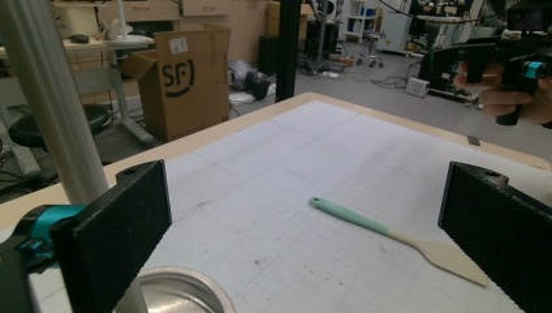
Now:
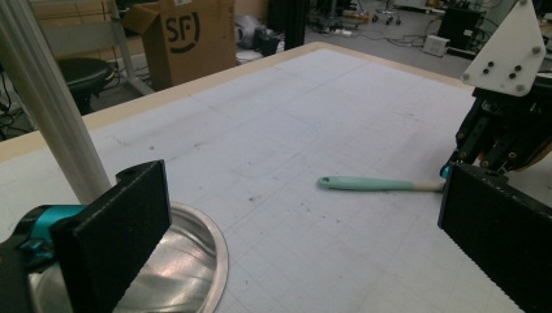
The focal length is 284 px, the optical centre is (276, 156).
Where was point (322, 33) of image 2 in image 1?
[310, 75]
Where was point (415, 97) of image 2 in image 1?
[404, 149]
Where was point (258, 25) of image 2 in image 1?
[249, 69]
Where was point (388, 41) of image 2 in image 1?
[373, 82]
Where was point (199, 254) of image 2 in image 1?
out of view
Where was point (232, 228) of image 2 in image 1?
[240, 295]
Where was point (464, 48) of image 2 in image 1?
[443, 90]
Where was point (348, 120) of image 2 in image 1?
[343, 175]
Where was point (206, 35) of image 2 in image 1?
[200, 80]
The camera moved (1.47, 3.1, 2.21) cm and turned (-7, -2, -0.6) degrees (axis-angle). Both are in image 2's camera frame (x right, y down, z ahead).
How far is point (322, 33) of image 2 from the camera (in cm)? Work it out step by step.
Same point in image 1: (310, 75)
Lens distortion: small
With the camera's turn undone = (310, 75) rotated by (7, 2, 0.6) degrees = (323, 36)
Disparity in y = 36 - 33 = 3 px, too small to triangulate
Depth by eye: about 344.2 cm
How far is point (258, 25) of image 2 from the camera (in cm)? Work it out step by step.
Same point in image 1: (249, 69)
Lens distortion: small
With the camera's turn undone = (249, 69) rotated by (7, 2, 0.6) degrees = (259, 29)
Disparity in y = 29 - 25 = 4 px, too small to triangulate
Depth by eye: about 259.0 cm
